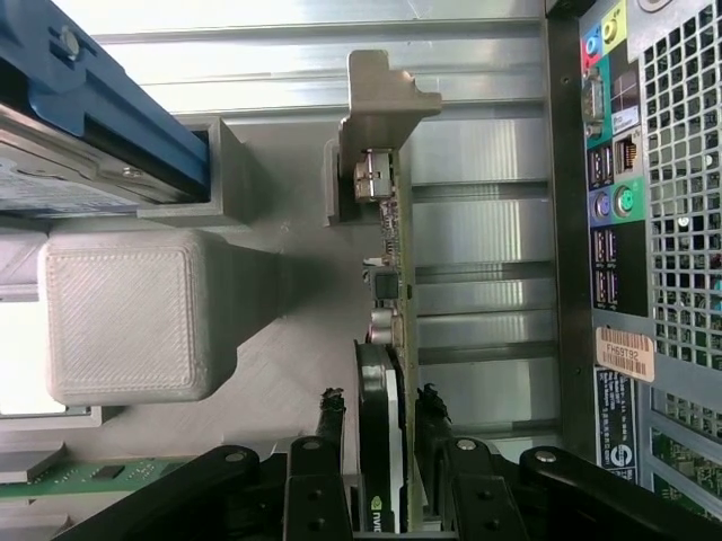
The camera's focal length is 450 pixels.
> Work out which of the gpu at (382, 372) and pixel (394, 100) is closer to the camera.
pixel (394, 100)
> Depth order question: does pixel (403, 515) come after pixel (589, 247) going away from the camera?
no
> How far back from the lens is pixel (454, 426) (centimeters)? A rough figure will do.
22 centimetres
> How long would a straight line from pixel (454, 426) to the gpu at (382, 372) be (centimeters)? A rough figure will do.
10 centimetres
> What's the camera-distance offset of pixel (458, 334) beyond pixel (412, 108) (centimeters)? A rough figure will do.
13 centimetres
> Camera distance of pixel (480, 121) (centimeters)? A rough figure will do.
22 centimetres
